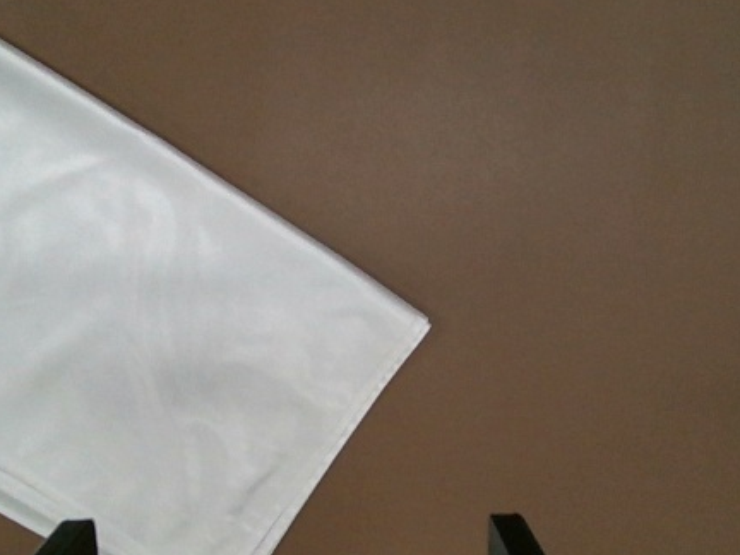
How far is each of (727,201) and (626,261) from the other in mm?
102

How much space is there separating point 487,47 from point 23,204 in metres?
0.41

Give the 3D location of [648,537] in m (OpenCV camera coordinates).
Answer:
(0.258, 0.241, 0.622)

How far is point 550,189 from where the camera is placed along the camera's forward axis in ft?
1.89

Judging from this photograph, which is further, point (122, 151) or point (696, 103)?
point (696, 103)

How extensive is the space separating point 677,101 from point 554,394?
0.27m

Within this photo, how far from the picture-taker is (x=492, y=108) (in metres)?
0.56

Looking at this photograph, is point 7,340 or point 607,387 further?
point 607,387

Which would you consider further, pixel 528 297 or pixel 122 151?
pixel 528 297

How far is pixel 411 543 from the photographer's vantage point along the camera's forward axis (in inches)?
23.83

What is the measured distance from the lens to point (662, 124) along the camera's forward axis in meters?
0.58

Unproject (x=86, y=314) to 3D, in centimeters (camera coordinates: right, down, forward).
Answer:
(-24.3, 3.1, 55.7)

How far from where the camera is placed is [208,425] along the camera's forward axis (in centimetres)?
57.4

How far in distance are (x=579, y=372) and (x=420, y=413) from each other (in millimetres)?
147

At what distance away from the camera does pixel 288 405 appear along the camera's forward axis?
0.58 meters

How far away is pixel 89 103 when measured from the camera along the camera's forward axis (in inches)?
20.99

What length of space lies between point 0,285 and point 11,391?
0.09 meters

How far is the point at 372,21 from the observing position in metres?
0.55

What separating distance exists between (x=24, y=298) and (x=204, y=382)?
16.9 centimetres

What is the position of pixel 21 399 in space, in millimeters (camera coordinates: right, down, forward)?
(-304, 107, 560)

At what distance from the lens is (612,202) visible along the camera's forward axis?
58.2 cm
